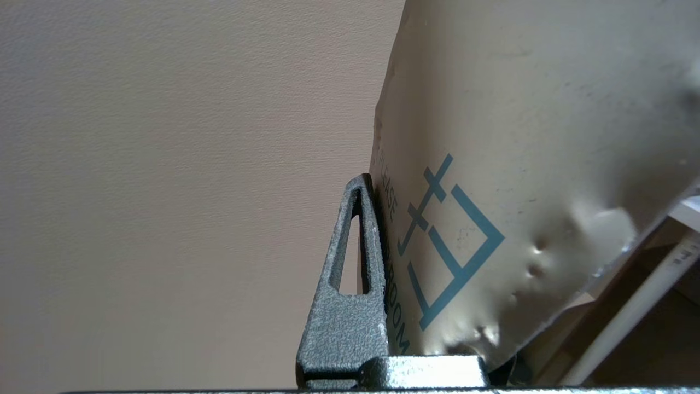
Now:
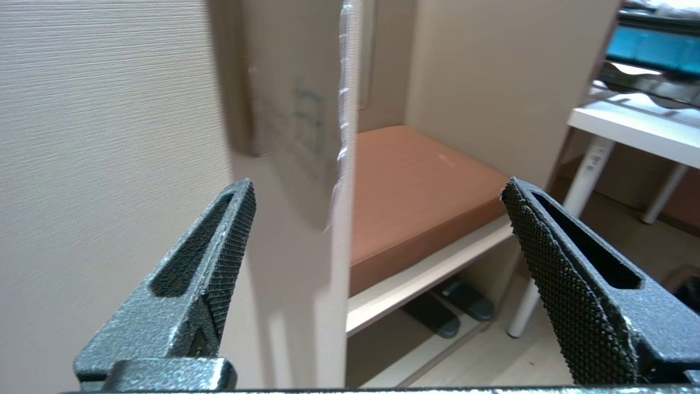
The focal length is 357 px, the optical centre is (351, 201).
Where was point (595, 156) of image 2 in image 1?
[686, 251]
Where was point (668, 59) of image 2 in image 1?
out of view
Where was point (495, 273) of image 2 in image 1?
[542, 341]
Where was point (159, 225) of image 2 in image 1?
[315, 229]
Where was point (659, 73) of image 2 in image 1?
out of view
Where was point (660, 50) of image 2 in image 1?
out of view
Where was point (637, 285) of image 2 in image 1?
on the gripper
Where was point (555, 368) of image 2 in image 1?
out of view
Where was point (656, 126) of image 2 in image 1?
out of view
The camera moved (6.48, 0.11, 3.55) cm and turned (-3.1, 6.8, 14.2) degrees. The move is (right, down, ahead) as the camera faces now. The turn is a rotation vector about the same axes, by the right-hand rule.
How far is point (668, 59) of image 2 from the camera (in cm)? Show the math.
Same point in image 1: out of view, so can't triangulate
Estimated depth ≈ 92.5 cm
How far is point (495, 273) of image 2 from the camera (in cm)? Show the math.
Same point in image 1: (542, 341)
Lens distortion: small
Corrected for the turn = (542, 341) rotated by (3.1, -6.8, -14.2) degrees = (512, 270)
Disparity in x = 512 − 495 = 17 px
Pixels from centre = 512 − 351 = 161 px
Depth = (focal length × move right − pixels from centre × move ahead) ÷ disparity = (357 × 6.48 − 161 × 3.55) ÷ 17 = (2313.36 − 571.55) ÷ 17 = 1741.81 ÷ 17 = 102.5 cm
